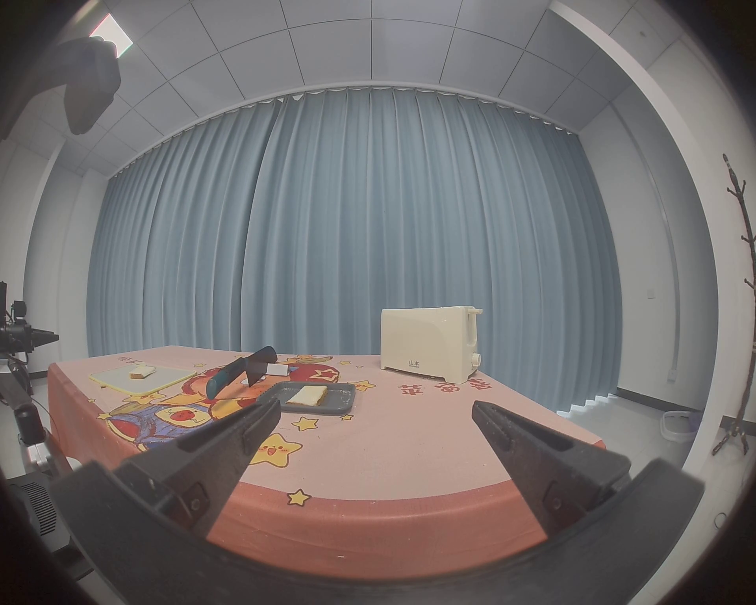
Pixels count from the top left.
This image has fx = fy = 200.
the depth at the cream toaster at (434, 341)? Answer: 42.6 cm
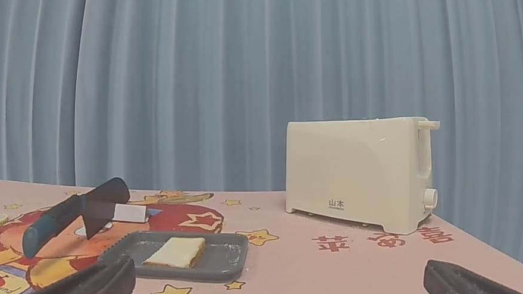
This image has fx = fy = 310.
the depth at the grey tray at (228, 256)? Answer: 33.7 cm
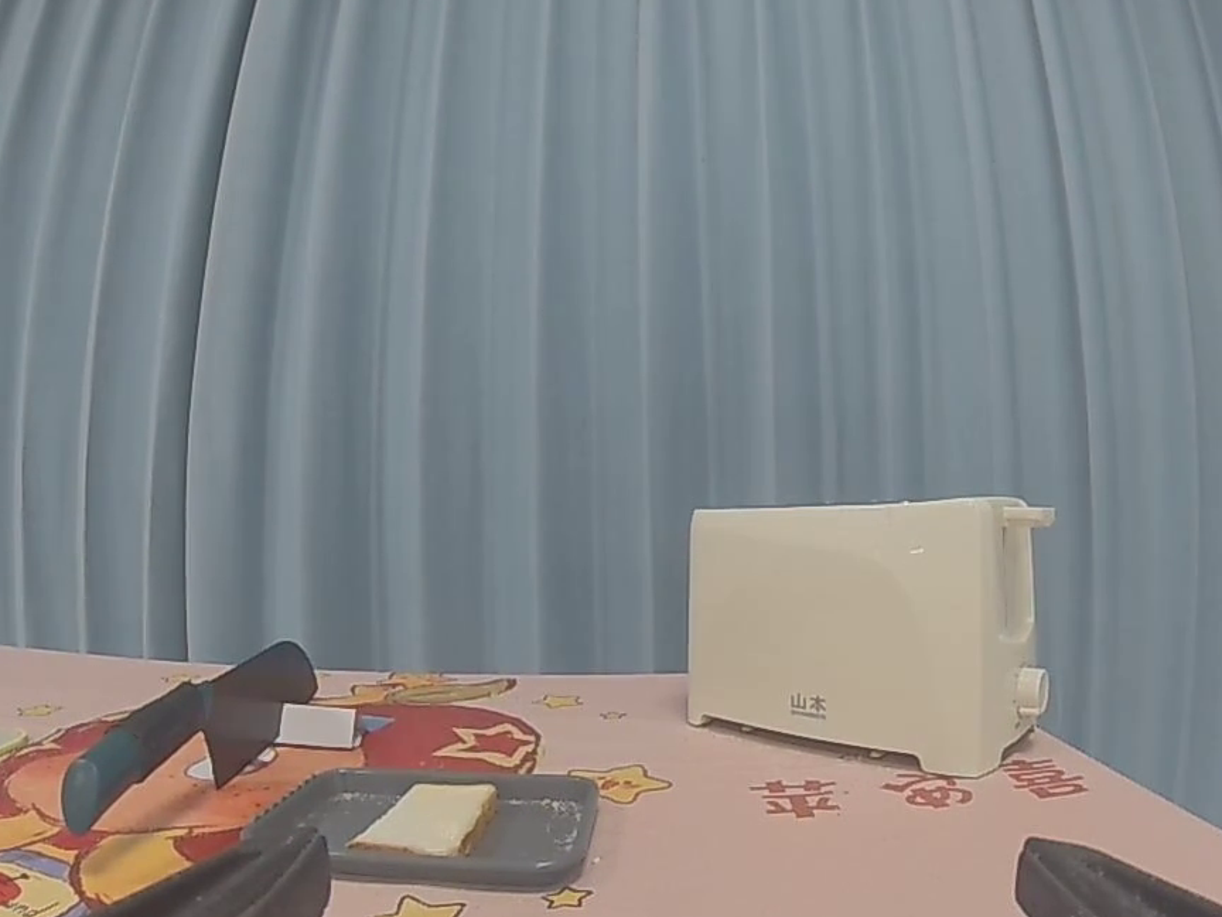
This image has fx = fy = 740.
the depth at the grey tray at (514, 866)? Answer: 28.1 cm
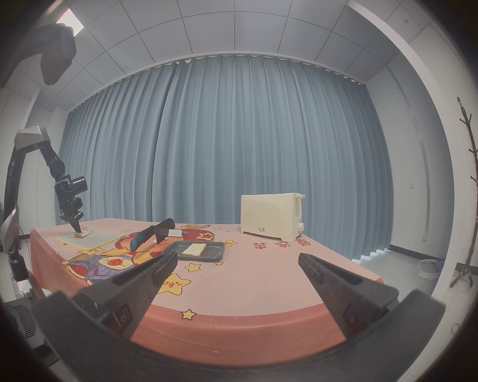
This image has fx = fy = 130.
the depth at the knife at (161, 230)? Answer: 39.6 cm
